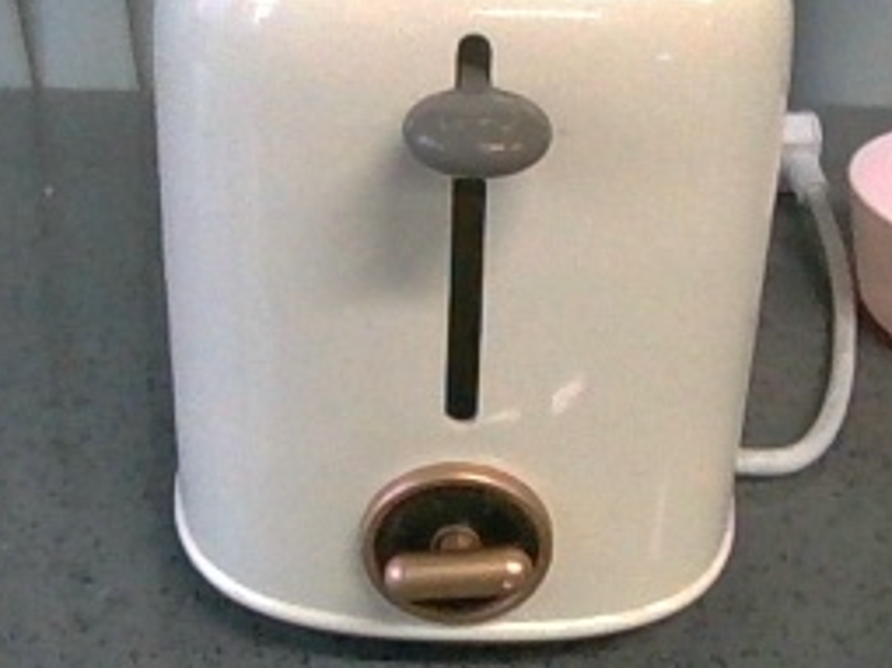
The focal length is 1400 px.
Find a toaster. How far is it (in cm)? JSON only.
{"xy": [473, 113], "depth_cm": 22.5}
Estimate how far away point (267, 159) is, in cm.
25.3
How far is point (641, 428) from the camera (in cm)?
27.9
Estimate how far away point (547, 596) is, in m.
0.29
